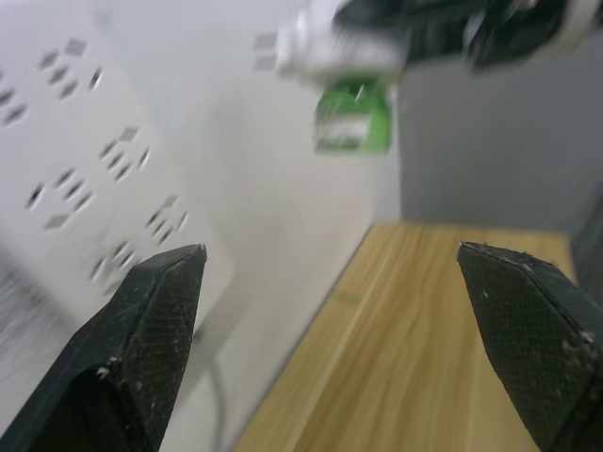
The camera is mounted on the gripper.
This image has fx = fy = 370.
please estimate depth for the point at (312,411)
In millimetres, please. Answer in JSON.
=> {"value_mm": 365}
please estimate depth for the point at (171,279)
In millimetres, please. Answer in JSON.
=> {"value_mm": 78}
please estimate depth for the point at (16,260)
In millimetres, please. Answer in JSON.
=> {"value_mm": 146}
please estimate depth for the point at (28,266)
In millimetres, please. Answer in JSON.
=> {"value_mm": 150}
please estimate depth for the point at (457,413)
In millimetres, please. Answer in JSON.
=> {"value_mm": 332}
